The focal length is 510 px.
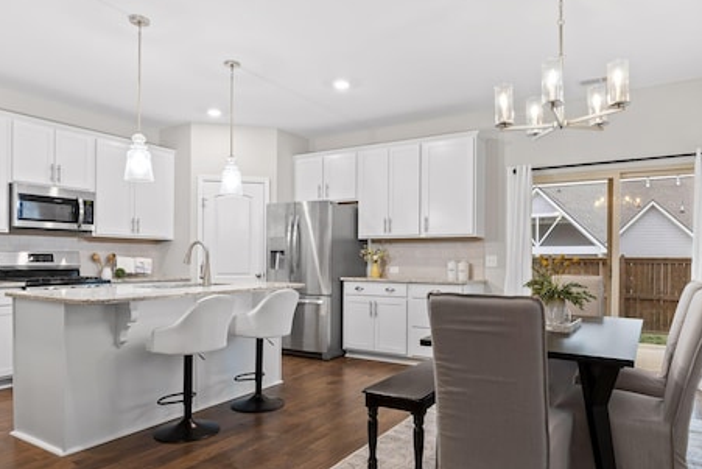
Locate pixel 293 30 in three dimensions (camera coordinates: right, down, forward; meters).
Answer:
(-0.40, -1.41, 3.65)

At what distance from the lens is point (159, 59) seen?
4.19 m

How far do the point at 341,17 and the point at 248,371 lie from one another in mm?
2744

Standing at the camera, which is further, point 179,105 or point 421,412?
point 179,105

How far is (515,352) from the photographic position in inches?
61.9

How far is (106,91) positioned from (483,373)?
4631 mm

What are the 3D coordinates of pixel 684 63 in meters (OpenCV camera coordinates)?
(2.67, -1.36, 4.07)

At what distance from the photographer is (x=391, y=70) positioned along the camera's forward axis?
4.38 metres

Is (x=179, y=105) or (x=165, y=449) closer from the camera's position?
(x=165, y=449)

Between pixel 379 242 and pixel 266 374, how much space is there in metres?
2.34

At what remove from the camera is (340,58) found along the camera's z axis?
4.14 m

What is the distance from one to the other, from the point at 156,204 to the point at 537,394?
17.2 ft

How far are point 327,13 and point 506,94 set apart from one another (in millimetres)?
1351

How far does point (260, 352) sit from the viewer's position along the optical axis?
378 centimetres

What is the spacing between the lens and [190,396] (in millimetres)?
3183

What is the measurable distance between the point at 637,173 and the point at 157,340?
434cm

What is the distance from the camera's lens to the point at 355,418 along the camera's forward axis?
3465mm

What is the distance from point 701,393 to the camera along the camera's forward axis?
4020 mm

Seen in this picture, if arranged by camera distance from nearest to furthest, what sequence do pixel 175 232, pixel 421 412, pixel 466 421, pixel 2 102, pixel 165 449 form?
pixel 466 421
pixel 421 412
pixel 165 449
pixel 2 102
pixel 175 232

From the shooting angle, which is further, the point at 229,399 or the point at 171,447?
the point at 229,399

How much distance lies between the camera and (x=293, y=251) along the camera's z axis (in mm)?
5799

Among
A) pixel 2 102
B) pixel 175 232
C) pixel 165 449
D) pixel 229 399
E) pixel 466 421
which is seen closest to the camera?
pixel 466 421

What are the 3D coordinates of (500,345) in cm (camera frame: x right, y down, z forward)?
(48, 35, 159)
